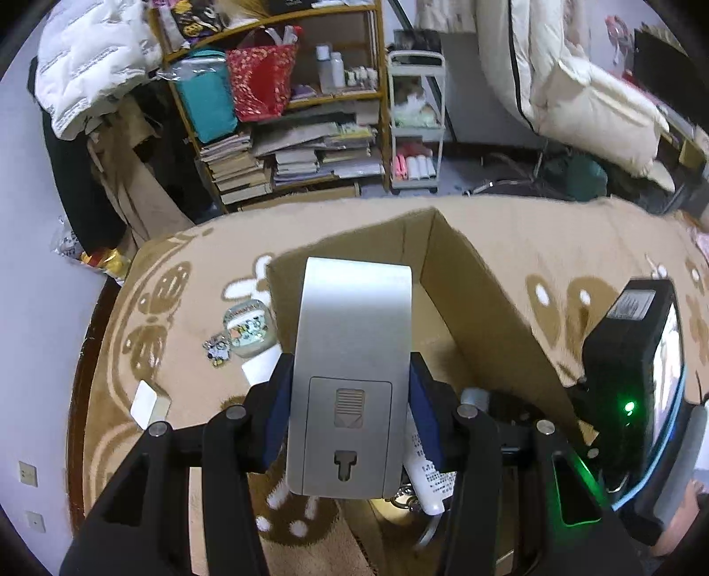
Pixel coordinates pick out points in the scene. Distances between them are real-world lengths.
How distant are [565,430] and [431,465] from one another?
0.10m

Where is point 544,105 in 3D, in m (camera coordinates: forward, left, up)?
(0.440, -0.495, 0.467)

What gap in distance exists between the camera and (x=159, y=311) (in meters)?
0.33

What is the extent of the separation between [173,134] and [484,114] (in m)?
1.36

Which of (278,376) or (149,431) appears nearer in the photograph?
(149,431)

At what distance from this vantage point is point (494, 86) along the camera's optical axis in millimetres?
581

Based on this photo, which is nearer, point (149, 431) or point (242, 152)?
point (149, 431)

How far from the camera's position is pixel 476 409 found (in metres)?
0.07

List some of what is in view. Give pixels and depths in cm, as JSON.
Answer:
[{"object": "bookshelf", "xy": [288, 146], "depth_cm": 87.0}, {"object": "small charm", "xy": [217, 350], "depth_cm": 27.2}, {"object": "round printed tin", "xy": [248, 328], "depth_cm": 26.2}, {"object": "white cart", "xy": [417, 120], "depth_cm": 79.8}, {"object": "open cardboard box", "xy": [483, 301], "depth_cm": 18.8}]

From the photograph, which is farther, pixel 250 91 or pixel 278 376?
pixel 250 91

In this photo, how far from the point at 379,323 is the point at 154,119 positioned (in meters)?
1.11

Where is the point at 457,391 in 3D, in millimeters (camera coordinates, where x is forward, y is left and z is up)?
(230, -100, -95)

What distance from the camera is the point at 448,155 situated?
3.893 feet

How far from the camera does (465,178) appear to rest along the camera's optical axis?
1088 millimetres

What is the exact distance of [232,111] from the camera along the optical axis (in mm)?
670

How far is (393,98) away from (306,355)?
0.93 meters

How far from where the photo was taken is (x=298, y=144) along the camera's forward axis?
2.851 feet

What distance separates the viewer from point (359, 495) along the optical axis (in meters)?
0.09
